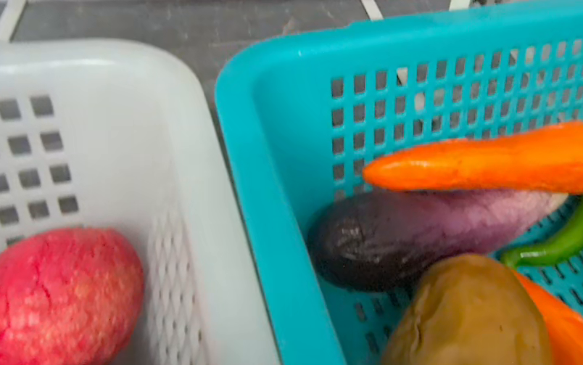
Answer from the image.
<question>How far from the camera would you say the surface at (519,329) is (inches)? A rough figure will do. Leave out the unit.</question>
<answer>7</answer>
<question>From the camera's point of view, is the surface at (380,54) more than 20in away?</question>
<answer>no</answer>
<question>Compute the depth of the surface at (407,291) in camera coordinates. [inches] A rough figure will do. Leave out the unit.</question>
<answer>9</answer>
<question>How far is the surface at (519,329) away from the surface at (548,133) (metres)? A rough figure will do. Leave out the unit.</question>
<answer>0.11</answer>
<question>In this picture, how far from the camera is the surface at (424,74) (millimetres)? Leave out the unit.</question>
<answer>223</answer>
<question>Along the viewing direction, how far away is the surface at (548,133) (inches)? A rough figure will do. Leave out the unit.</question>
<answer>9</answer>
